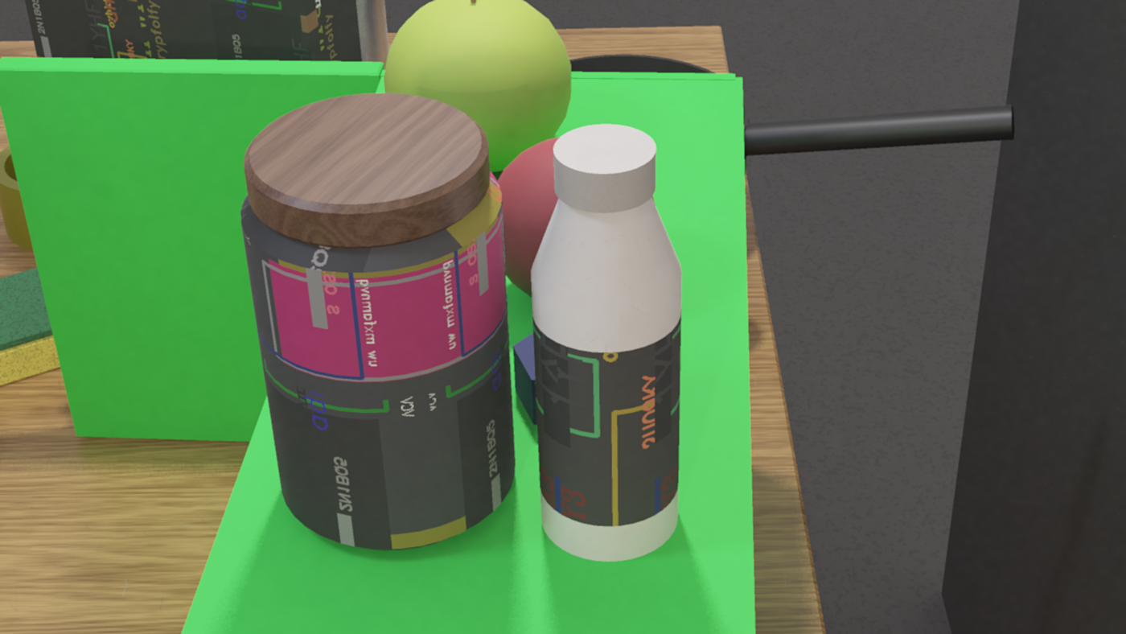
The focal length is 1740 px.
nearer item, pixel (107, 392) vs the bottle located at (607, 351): The bottle located at (607, 351)
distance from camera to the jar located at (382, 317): 0.51 m
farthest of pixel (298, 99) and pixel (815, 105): Pixel (815, 105)
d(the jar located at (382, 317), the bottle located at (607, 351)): 0.07 m
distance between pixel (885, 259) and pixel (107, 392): 1.58 m
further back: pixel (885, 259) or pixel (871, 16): Pixel (871, 16)
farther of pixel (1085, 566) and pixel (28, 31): Pixel (28, 31)
